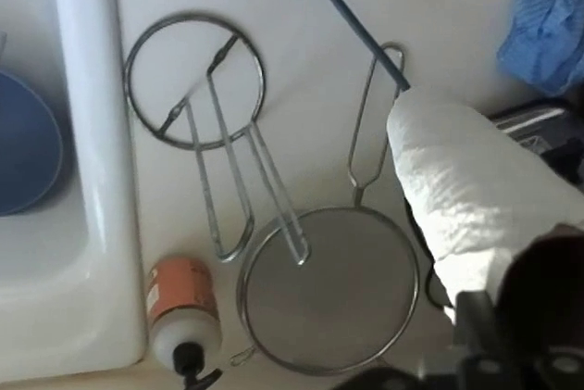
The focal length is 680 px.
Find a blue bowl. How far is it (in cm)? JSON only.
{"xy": [11, 168], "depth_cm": 75.0}
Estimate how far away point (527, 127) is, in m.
0.704
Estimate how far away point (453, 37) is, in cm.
67.2
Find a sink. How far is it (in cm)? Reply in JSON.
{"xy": [89, 107], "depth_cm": 58.9}
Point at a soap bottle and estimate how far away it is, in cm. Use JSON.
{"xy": [184, 301], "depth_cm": 65.3}
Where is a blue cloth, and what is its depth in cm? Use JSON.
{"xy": [558, 33], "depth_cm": 64.5}
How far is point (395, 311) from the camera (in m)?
0.784
